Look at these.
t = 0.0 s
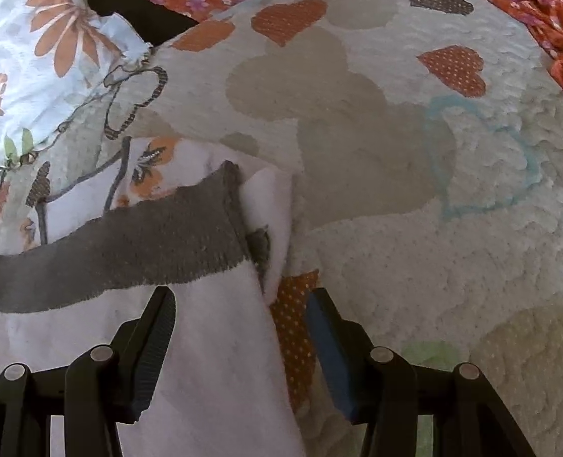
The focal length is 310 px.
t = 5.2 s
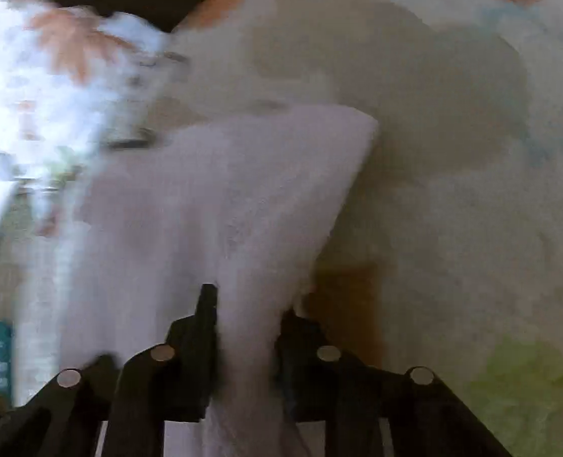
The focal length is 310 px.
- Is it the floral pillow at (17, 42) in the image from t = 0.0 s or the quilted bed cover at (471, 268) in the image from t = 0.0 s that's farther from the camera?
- The floral pillow is farther.
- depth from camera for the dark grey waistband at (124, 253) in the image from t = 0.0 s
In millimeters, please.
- Approximately 194 mm.
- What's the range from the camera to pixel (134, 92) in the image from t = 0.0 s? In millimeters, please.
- That's 326 mm.
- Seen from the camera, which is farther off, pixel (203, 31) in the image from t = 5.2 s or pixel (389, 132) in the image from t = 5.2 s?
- Pixel (203, 31) in the image from t = 5.2 s lies farther out.
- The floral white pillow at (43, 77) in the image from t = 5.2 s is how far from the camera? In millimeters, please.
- The depth is 305 mm.
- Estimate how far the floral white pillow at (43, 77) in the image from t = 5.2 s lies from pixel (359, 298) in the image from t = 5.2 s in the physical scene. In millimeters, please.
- 472 mm
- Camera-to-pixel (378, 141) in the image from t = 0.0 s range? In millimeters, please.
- Estimated at 202 mm.
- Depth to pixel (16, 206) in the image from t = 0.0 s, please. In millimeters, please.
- Estimated at 352 mm.
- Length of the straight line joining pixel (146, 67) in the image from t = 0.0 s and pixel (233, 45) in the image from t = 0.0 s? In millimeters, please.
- 136 mm
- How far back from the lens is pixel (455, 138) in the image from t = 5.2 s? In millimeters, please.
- About 122 mm.
